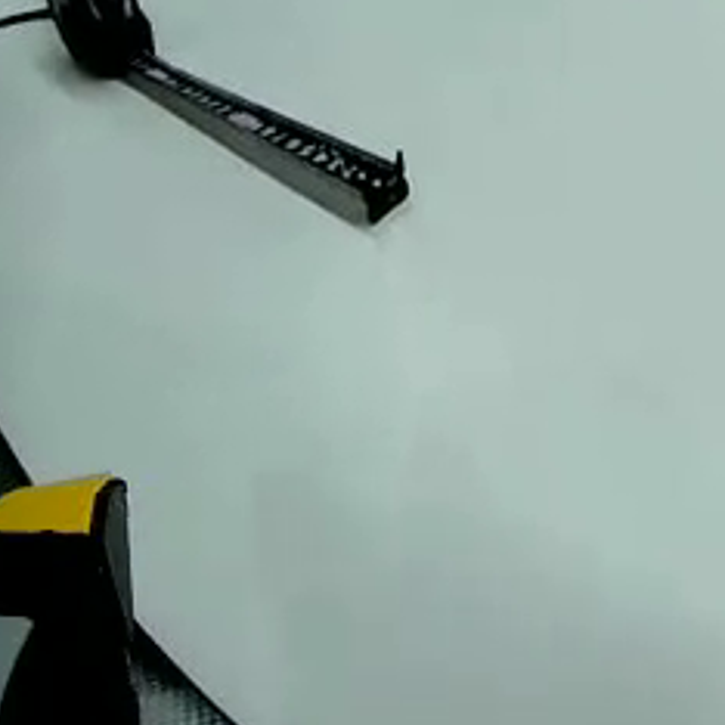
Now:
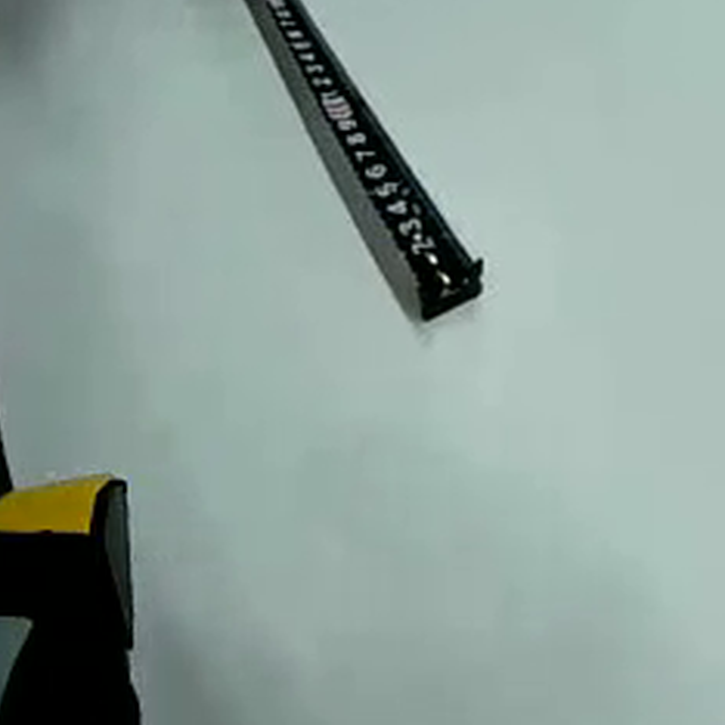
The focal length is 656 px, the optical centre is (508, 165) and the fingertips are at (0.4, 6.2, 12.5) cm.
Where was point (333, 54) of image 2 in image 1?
[224, 90]
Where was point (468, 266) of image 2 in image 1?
[391, 168]
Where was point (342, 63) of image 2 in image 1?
[233, 92]
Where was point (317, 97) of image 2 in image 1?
[224, 120]
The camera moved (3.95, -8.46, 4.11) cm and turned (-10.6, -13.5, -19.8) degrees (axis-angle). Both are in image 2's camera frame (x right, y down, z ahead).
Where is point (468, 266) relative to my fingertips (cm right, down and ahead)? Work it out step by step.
Same point in image 1: (391, 168)
Lens distortion: small
Without the rotation = (391, 168) rotated by (10.6, 13.5, 19.8) degrees = (570, 34)
Shift in y = 34 - 266 = -232 px
Pixels from centre = 34 - 165 = -131 px
Depth = (focal length · move down - pixels from centre · move ahead) / shift = (656 · (-8.46) - (-131) · 4.11) / (-232) = (-5549.76 - (-538.41)) / (-232) = -5011.35 / (-232) = 21.6 cm
Right of the camera = (x - centre x) · depth / focal length = (468 - 508) · 21.6 / 656 = -1.3 cm
Down from the camera = (y - centre y) · depth / focal length = (266 - 165) · 21.6 / 656 = 3.3 cm
From the fingertips = (right, down, depth) - fingertips = (-1.3, 3.3, 21.6) - (0.4, 6.2, 12.5) = (-1.7, -2.9, 9.1) cm
Between the fingers? no
